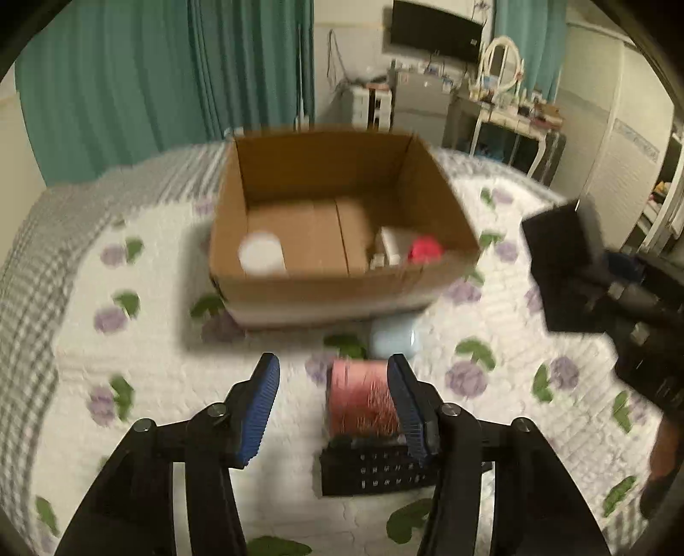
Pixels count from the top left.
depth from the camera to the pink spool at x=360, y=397 20.2 centimetres
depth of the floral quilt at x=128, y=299 23.4 centimetres
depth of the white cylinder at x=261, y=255 17.7 centimetres
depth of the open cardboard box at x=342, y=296 19.2 centimetres
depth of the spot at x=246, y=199 30.7 centimetres
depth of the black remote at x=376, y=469 16.7 centimetres
